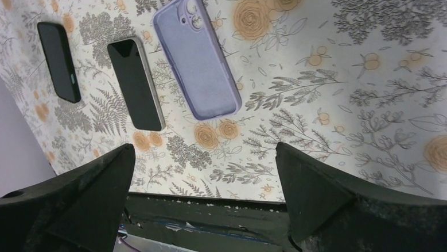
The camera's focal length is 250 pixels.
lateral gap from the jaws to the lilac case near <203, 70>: left 0.2 cm
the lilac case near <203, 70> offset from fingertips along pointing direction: 16.3 cm
